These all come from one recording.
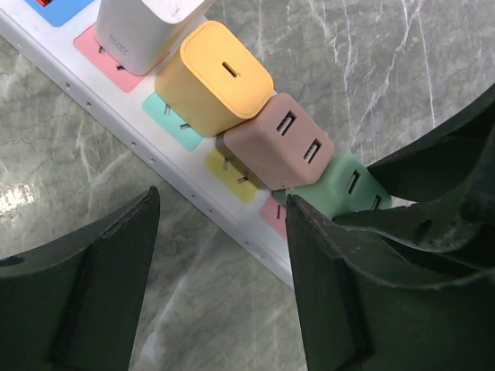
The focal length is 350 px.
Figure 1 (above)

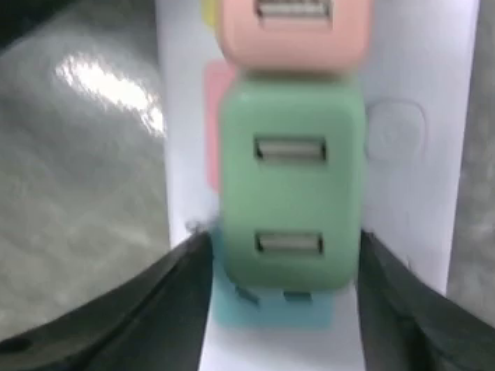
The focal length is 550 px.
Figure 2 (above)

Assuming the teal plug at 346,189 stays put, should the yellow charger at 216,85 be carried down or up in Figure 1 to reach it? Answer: down
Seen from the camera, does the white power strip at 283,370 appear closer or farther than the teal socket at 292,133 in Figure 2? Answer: farther
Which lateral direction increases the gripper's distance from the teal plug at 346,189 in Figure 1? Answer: left
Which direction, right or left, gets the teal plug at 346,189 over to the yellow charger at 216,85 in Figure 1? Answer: left
